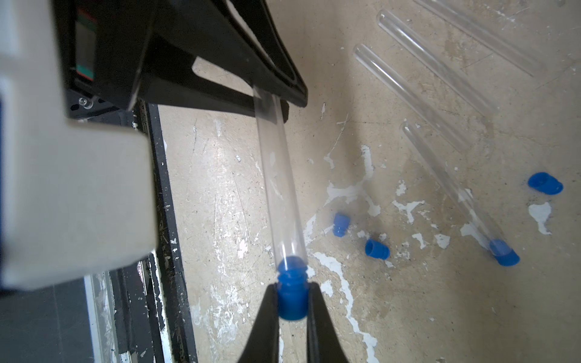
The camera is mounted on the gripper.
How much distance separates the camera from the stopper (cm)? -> The depth is 8.3 centimetres.
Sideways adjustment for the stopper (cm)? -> Close to 0.1 centimetres right.
